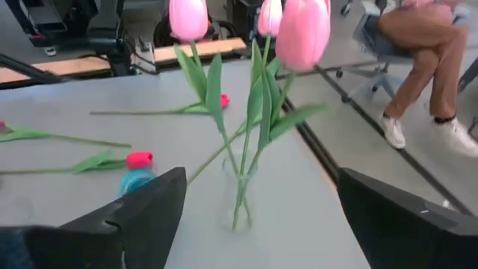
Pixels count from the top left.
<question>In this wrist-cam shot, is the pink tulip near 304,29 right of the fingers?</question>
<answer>Yes</answer>
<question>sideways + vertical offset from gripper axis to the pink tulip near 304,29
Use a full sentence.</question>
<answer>Aligning the claw with the pink tulip near 304,29 in the gripper's own frame takes 1.1 in right and 2.6 in up.</answer>
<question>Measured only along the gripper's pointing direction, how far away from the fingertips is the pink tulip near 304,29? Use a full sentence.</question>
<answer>The remaining forward travel before the fingers are even with the pink tulip near 304,29 is 2.5 in.</answer>
